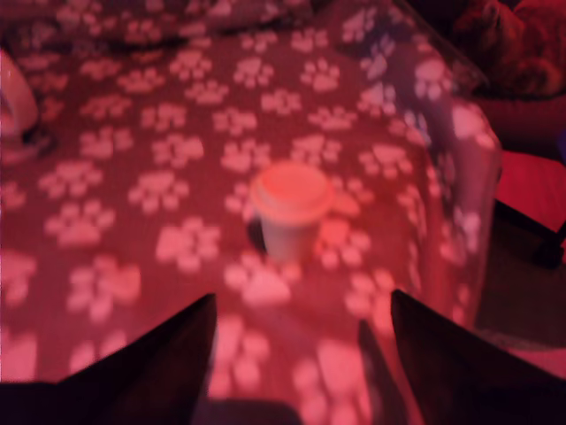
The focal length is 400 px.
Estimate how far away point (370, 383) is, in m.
0.150
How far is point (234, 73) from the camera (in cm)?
32.1
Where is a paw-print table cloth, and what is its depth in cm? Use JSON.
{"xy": [170, 99], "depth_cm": 29.6}
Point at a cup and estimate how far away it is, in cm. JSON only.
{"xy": [292, 194], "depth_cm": 16.5}
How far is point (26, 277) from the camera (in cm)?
17.9
